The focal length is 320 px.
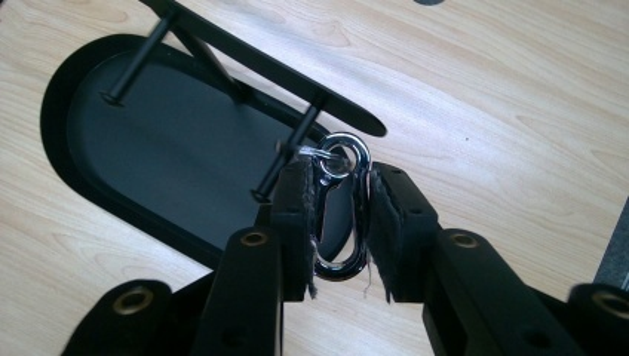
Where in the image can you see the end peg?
[269,181]

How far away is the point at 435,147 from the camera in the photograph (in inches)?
11.93

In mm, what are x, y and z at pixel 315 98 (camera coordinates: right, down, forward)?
(1, -30, 121)

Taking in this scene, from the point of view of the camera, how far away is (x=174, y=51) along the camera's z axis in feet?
1.000

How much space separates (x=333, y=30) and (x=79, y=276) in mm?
339

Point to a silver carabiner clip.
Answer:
(337, 269)

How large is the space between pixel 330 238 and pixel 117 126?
228 millimetres

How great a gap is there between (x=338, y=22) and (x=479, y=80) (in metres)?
0.146

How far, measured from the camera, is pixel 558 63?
1.001 ft

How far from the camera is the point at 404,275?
0.078 metres

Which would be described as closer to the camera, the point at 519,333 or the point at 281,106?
the point at 519,333

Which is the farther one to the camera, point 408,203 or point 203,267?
point 203,267

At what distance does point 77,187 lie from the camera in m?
0.299

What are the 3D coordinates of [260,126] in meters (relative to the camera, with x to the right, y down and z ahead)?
(-0.050, -0.049, 0.305)

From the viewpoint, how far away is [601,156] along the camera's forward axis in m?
0.300

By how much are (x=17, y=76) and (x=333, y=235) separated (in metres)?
0.348

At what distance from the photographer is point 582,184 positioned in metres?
0.299

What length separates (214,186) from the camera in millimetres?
303
